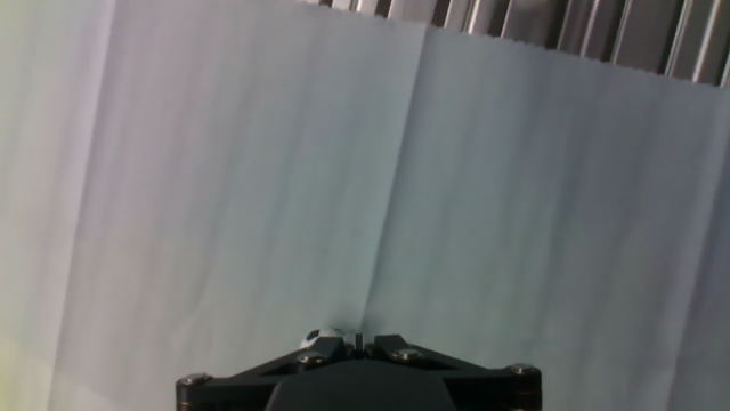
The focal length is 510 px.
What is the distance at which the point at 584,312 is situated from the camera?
364 mm

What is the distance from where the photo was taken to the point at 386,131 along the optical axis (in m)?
0.361

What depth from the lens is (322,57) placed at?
0.360 m

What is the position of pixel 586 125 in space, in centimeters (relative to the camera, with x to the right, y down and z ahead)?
(15.1, -5.2, 35.7)

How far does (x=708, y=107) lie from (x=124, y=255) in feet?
1.382

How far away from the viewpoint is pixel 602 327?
0.364m

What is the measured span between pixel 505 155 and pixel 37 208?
1.102ft

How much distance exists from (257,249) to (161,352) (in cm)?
10.2

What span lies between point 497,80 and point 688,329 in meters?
0.220

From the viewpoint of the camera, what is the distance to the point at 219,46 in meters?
0.362

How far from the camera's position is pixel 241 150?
14.37 inches

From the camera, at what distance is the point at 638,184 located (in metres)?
0.359

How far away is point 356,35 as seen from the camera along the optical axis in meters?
0.358

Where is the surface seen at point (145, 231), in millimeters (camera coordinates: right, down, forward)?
(-160, 22, 370)

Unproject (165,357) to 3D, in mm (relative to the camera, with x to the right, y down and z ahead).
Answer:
(-146, 113, 374)

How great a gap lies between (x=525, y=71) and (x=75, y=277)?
0.351m

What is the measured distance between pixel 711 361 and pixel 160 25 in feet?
1.489

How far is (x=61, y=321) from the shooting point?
0.375m
